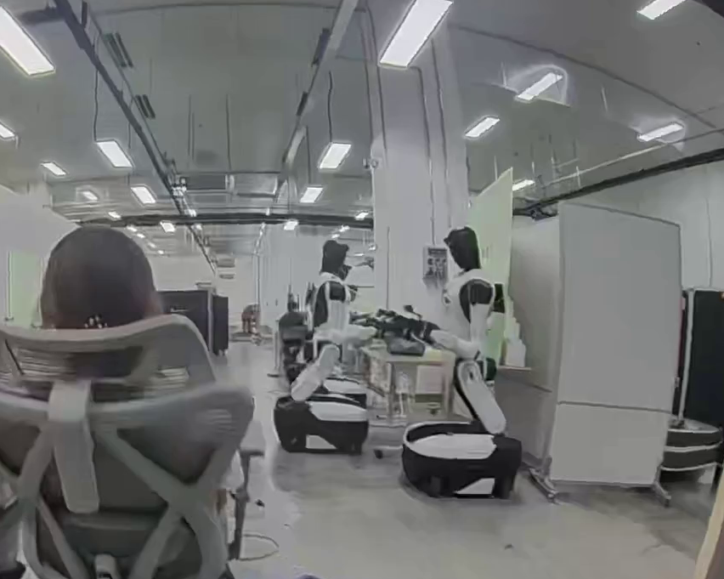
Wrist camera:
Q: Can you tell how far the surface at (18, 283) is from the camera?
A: 5.562m.
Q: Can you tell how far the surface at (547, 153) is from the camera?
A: 7.398m.
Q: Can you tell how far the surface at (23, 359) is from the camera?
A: 0.559m.
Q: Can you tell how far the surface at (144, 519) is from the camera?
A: 0.737m.
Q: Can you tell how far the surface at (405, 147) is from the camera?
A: 5.947m.
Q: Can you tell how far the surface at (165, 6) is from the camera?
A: 5.192m.
